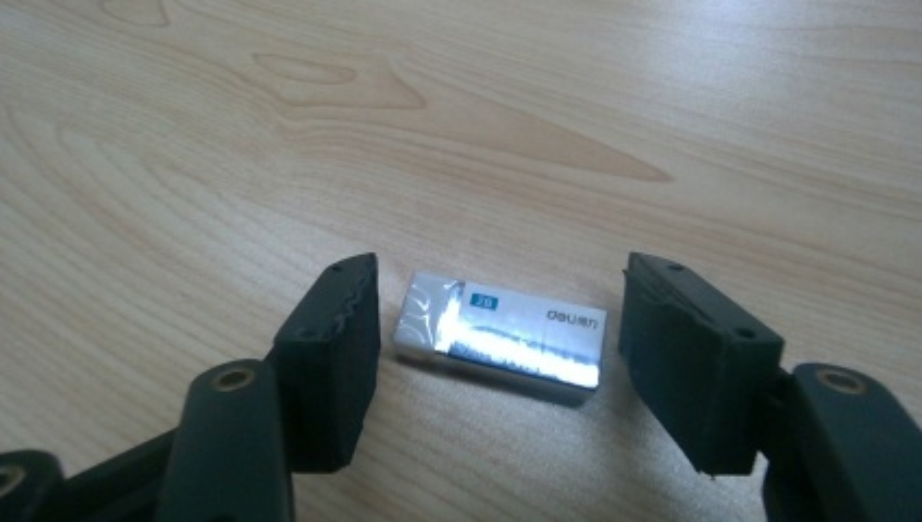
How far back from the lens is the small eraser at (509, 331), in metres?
0.098 m

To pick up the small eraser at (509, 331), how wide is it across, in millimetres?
18 mm

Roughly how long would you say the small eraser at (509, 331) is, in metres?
0.043 m

